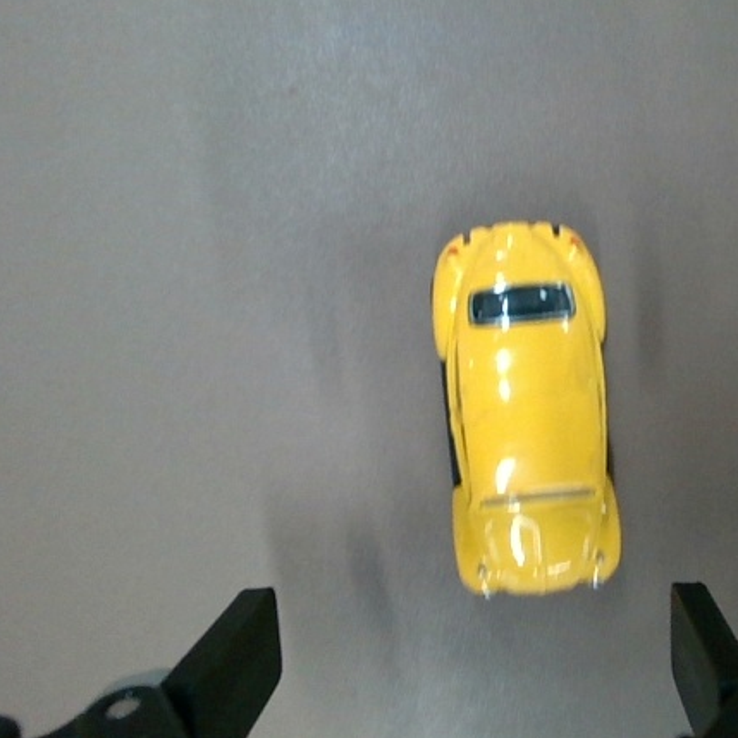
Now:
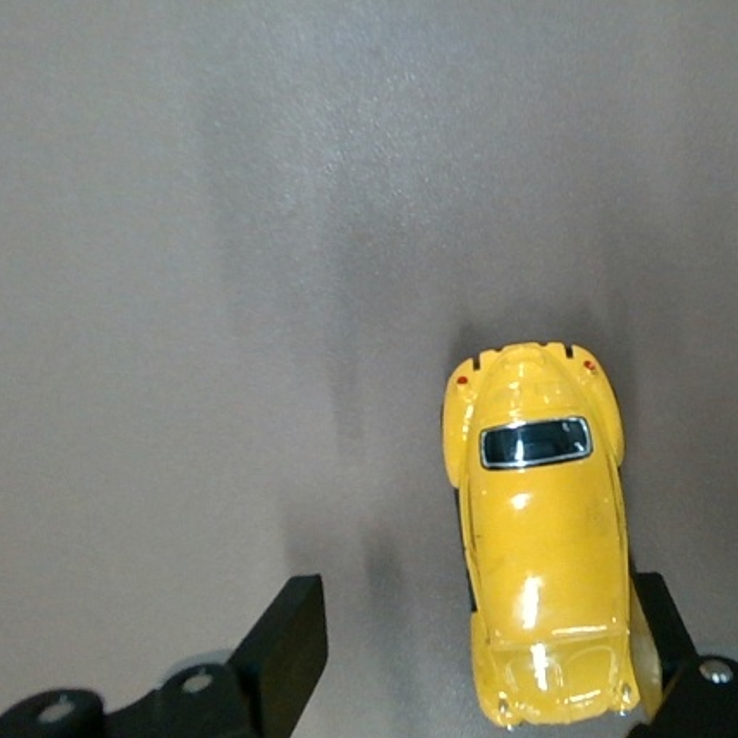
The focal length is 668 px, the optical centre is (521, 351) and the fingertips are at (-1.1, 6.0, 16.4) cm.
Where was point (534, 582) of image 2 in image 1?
[514, 434]
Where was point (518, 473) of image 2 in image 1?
[503, 330]
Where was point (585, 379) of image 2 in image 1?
[571, 255]
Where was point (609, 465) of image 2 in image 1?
[592, 336]
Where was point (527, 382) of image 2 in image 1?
[515, 249]
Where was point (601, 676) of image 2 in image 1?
[576, 545]
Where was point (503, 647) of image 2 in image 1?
[483, 509]
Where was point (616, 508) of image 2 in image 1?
[597, 379]
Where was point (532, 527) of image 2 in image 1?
[514, 380]
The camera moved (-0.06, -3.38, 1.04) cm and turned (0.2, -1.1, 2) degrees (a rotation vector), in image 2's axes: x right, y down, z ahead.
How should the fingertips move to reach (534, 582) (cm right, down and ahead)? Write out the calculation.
Match in image 1: (514, 434)
Lens distortion: small
Without the rotation = (514, 434) rotated by (-0.2, 1.1, -2) degrees = (530, 436)
Parallax in y = 436 - 582 = -146 px
Pixels from centre = 436 - 351 = 85 px
Depth = (focal length * move down - pixels from centre * move ahead) / parallax = (668 * (-3.38) - 85 * 1.04) / (-146) = (-2257.84 - 88.4) / (-146) = -2346.24 / (-146) = 16.1 cm
Right of the camera = (x - centre x) * depth / focal length = (534 - 521) * 16.1 / 668 = 0.3 cm
Down from the camera = (y - centre y) * depth / focal length = (582 - 351) * 16.1 / 668 = 5.6 cm
Offset = (right, down, depth) - fingertips = (0.3, 5.6, 16.1) - (-1.1, 6.0, 16.4) = (1.4, -0.4, -0.3) cm
Between the fingers? yes
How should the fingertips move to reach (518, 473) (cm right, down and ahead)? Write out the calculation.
Match in image 1: (503, 330)
Lens distortion: small
Without the rotation = (503, 330) rotated by (-0.2, 1.1, -2) degrees = (515, 333)
Parallax in y = 333 - 473 = -140 px
Pixels from centre = 333 - 351 = -18 px
Depth = (focal length * move down - pixels from centre * move ahead) / parallax = (668 * (-3.38) - (-18) * 1.04) / (-140) = (-2257.84 - (-18.72)) / (-140) = -2239.12 / (-140) = 16.0 cm
Right of the camera = (x - centre x) * depth / focal length = (518 - 521) * 16.0 / 668 = -0.1 cm
Down from the camera = (y - centre y) * depth / focal length = (473 - 351) * 16.0 / 668 = 2.9 cm
Offset = (right, down, depth) - fingertips = (-0.1, 2.9, 16.0) - (-1.1, 6.0, 16.4) = (1.0, -3.1, -0.4) cm
Between the fingers? no
